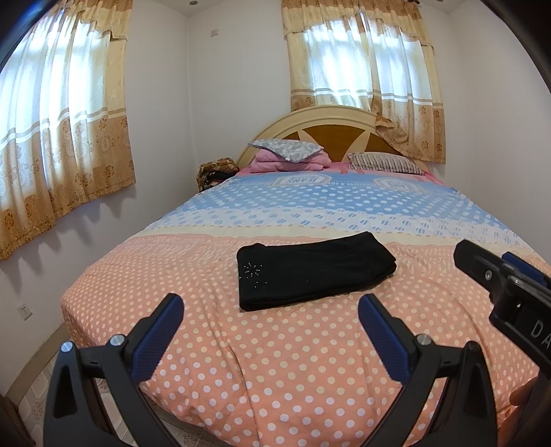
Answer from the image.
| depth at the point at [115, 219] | 1.26 metres |
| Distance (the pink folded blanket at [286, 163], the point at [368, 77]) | 1.19 metres |
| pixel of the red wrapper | Not in this picture |
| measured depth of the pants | 0.38 metres |
